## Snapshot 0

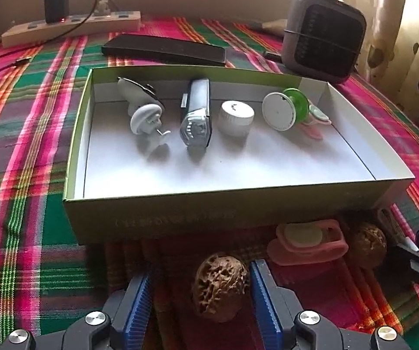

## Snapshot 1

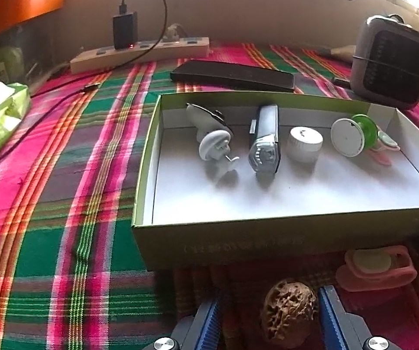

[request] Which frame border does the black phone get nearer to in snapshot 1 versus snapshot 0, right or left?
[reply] right
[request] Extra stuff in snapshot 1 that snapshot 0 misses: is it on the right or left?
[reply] left
